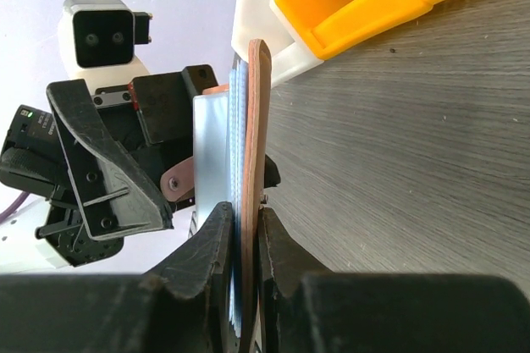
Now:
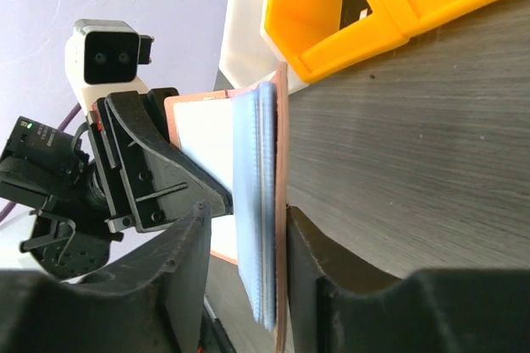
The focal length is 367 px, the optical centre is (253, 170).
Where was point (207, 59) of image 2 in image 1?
[227, 35]
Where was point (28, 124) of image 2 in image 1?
[29, 113]
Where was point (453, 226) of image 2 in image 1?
[478, 220]
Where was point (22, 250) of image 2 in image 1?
[38, 236]
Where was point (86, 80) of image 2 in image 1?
[80, 64]
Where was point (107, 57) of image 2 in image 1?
[100, 37]
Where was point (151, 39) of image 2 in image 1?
[148, 16]
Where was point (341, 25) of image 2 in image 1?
out of view
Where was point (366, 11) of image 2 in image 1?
out of view
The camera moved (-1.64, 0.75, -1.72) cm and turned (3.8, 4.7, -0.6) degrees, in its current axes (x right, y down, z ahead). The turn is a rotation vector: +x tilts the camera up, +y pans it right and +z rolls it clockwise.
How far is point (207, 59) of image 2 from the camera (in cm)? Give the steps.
Match in image 1: (227, 35)
Lens distortion: small
With the camera's turn undone = (227, 35) rotated by (-3.8, -4.7, 0.6) degrees = (199, 61)
Disparity in x = 199 − 207 = -8 px, too small to triangulate
Depth ≈ 76.3 cm
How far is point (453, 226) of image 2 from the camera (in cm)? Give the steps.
Match in image 1: (478, 220)
Lens distortion: small
With the camera's turn undone = (478, 220) rotated by (-3.8, -4.7, 0.6) degrees = (440, 244)
Disparity in y = 244 − 226 = 18 px
Pixels from centre = 244 − 170 = 74 px
Depth = (focal length × move down − pixels from centre × move ahead) / disparity = (367 × 0.75 − 74 × (-1.72)) / 18 = (275.25 − (-127.28)) / 18 = 402.53 / 18 = 22.4 cm
